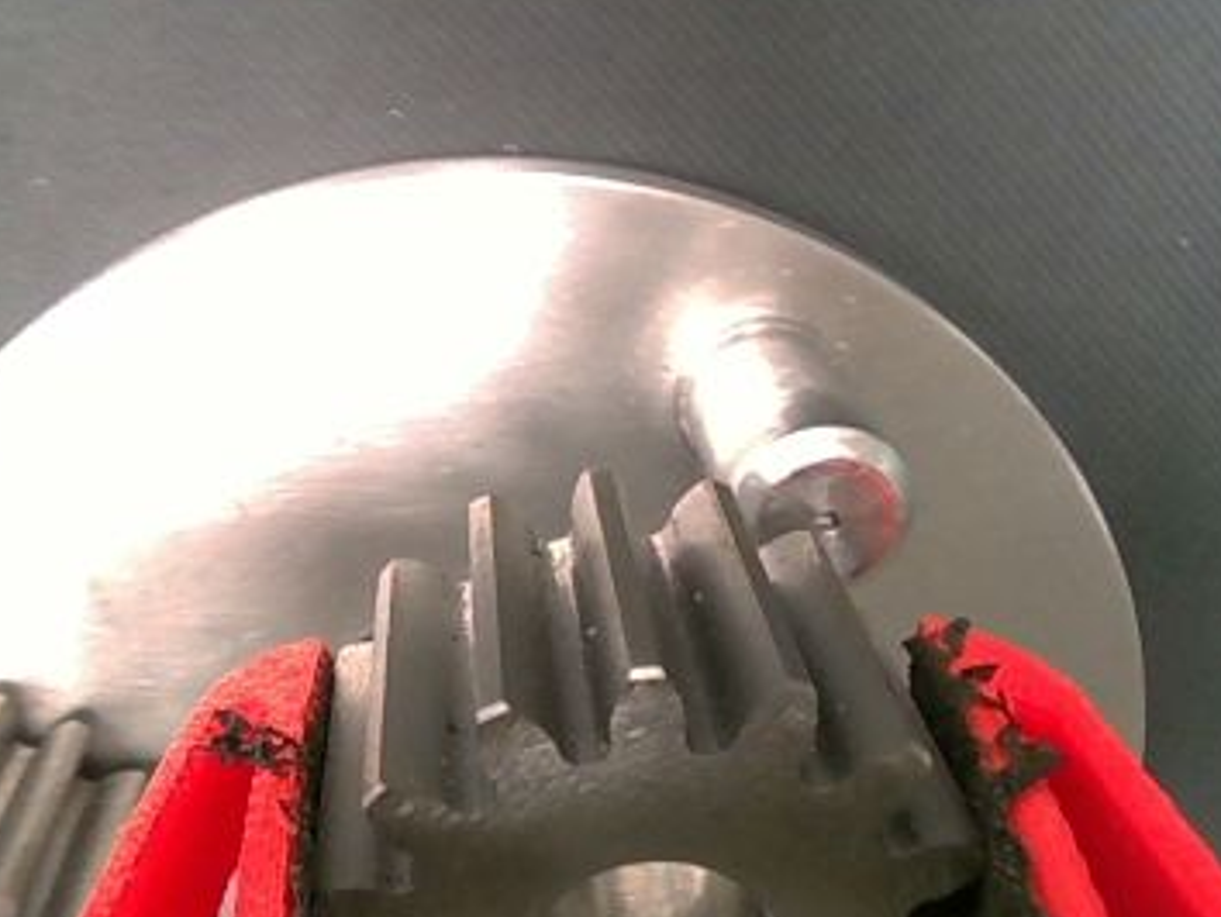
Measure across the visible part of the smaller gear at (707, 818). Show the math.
Actual span ≈ 3.8 cm
Opposite edges: (325, 818), (967, 818)
Span in pixels = 967 − 325 = 642 px
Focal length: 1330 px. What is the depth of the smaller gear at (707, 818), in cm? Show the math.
Depth = focal length × actual span / span in pixels = 1330 × 3.8 / 642 = 7.9 cm
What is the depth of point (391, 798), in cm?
7.5
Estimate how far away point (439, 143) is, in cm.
12.6
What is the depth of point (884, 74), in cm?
12.6
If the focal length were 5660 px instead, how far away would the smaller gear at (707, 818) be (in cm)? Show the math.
Depth = focal length × actual span / span in pixels = 5660 × 3.8 / 642 = 33.5 cm
